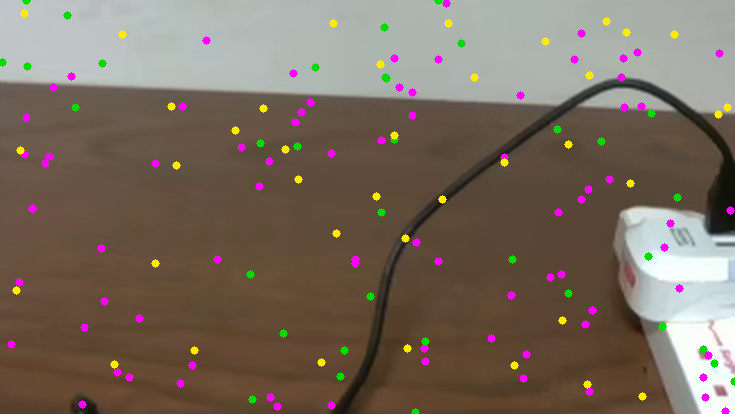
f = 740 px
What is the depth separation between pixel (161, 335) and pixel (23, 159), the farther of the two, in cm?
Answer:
~16.4 cm.
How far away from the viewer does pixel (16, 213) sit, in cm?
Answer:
~47.0 cm.
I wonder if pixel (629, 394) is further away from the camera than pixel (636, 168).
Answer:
No.
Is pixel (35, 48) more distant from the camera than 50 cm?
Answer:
Yes.
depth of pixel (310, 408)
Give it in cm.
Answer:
~32.2 cm.
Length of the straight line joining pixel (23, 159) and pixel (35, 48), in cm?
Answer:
~13.4 cm.
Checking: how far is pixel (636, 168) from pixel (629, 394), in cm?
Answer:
~23.0 cm.
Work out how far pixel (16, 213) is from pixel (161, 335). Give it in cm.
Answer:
~16.0 cm.
